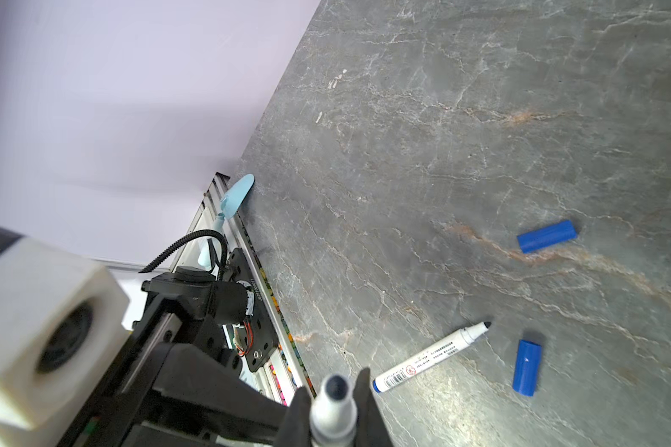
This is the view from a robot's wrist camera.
- To extend this photo's scene beyond the stubby blue plastic cap at 556,233, continuing away from the gripper, should I add canvas on the left or right edge?
= right
- Scanning the photo from its right edge to its left, does the centre come before or after the white pen at 460,339?
= after
